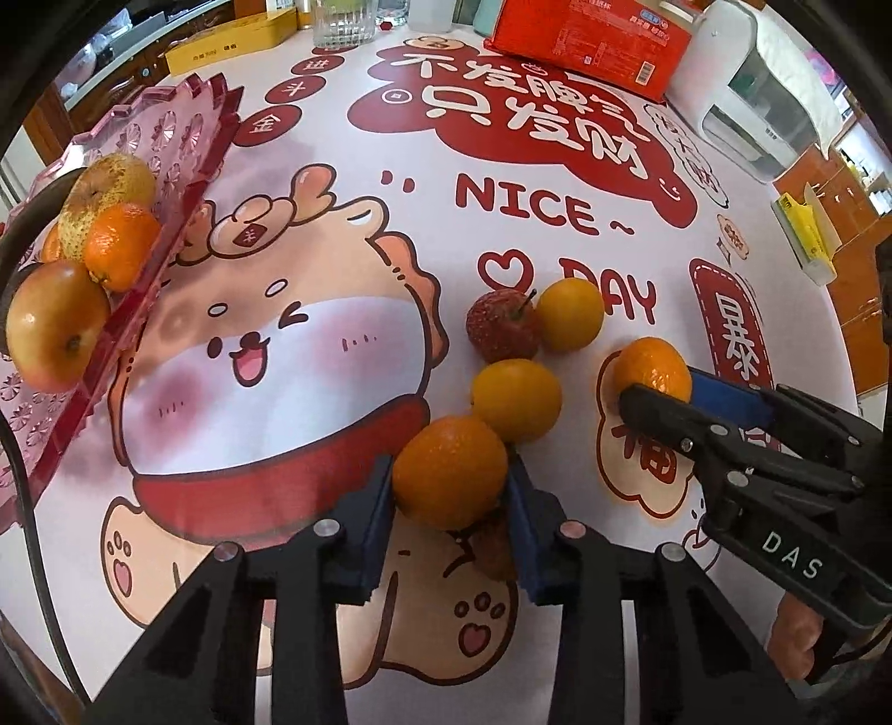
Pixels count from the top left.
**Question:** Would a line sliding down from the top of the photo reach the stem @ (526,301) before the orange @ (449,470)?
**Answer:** yes

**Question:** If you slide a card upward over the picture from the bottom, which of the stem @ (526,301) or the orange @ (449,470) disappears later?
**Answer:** the stem

